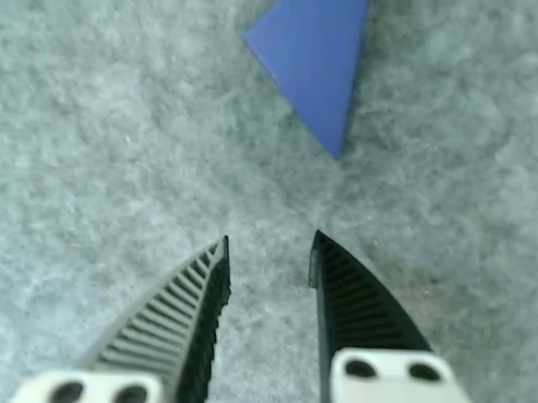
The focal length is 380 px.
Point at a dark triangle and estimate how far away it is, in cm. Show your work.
Position in the image: (315, 59)
Endpoints: (262, 64), (355, 79)
Span in the image = √((355 − 262)² + (79 − 64)²) = 94 px
Physical span ≈ 2.8 cm
Depth = focal length × physical span / span in the image = 380 × 2.8 / 94 = 11.3 cm
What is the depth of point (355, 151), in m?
0.129
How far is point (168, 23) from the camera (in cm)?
11.5
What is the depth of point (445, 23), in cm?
11.6
